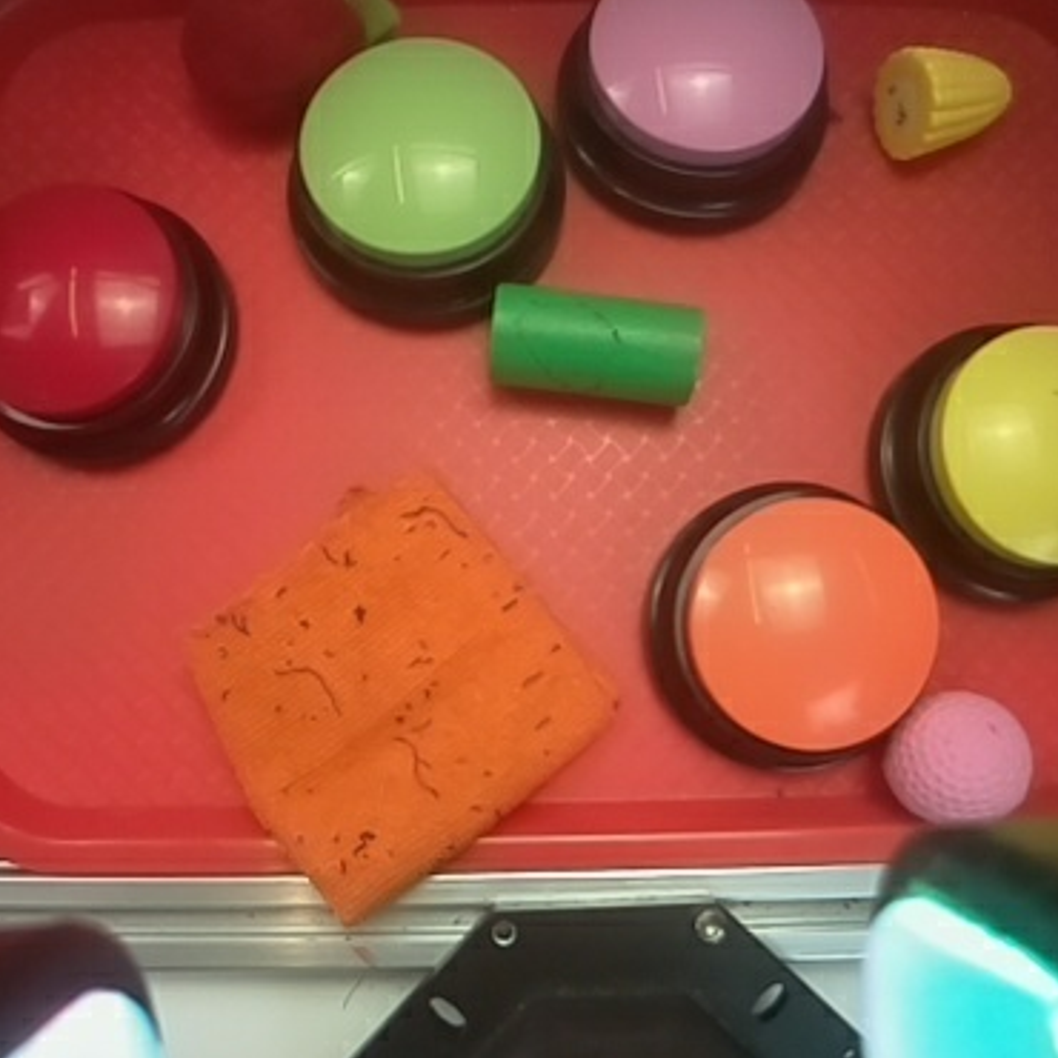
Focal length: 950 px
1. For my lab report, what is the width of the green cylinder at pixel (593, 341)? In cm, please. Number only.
3.0
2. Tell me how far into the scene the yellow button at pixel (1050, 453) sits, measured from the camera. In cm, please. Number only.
26.6
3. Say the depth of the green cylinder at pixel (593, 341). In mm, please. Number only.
277
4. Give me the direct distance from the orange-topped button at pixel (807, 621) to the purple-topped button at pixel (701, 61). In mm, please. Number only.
172
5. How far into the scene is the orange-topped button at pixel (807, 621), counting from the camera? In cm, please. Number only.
27.0
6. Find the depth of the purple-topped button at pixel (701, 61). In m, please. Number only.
0.276
